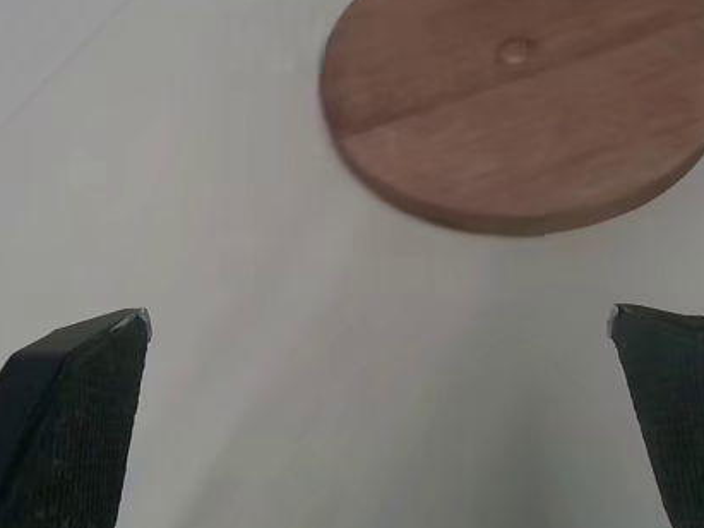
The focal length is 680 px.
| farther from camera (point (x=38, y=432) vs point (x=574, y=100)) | Point (x=574, y=100) |
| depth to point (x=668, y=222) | 0.20 metres |
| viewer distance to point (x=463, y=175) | 0.22 metres |
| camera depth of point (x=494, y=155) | 0.22 metres |
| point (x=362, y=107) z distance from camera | 0.24 metres |
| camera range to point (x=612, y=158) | 0.21 metres |
